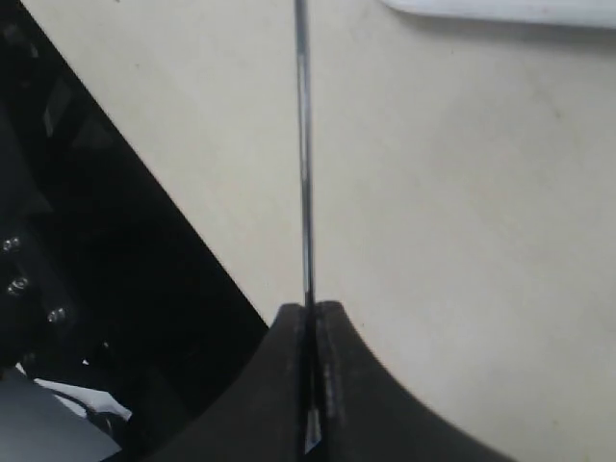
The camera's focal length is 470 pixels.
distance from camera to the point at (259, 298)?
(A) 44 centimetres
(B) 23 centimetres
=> B
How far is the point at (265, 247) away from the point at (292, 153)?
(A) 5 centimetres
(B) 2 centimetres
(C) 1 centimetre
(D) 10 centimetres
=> A
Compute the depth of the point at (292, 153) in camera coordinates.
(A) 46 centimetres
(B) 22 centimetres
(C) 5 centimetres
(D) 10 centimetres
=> B
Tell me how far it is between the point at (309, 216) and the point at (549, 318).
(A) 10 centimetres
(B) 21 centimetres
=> A
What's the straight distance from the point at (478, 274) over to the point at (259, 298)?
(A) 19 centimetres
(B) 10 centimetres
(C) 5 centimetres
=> B
